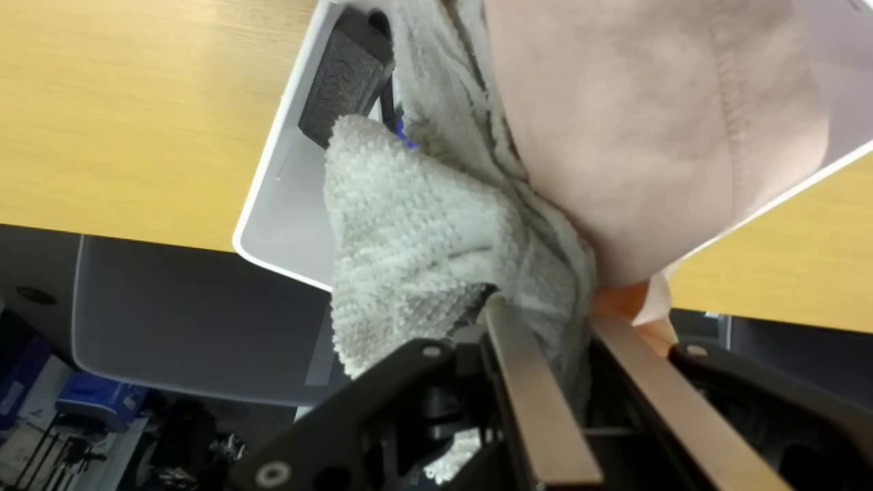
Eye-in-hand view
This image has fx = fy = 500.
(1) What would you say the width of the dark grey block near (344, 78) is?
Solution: Around 5.3 centimeters across.
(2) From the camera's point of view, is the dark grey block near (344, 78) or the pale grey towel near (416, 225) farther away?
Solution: It would be the dark grey block.
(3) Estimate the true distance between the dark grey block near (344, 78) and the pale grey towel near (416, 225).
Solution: Looks like 30.9 centimeters.
